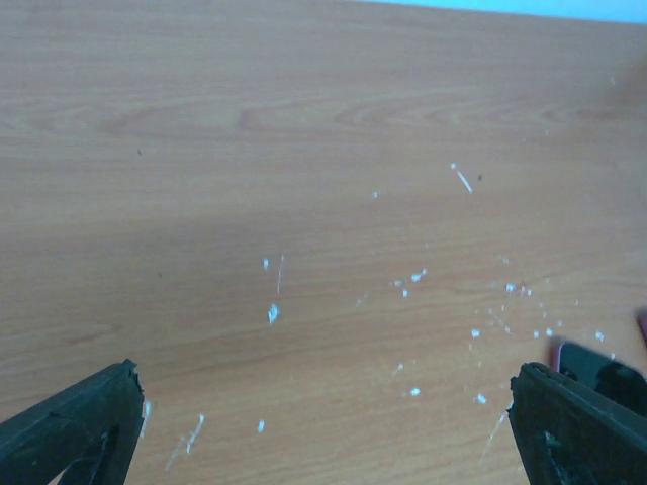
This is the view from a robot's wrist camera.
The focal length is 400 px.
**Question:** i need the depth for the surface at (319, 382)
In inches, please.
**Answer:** Around 10.1 inches.

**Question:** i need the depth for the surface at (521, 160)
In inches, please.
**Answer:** Around 15.5 inches.

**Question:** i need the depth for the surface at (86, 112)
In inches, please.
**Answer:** Around 12.7 inches.

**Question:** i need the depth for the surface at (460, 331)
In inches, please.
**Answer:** Around 11.5 inches.

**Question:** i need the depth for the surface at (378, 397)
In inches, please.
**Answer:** Around 10.2 inches.

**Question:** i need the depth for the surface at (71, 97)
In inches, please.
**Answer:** Around 12.9 inches.

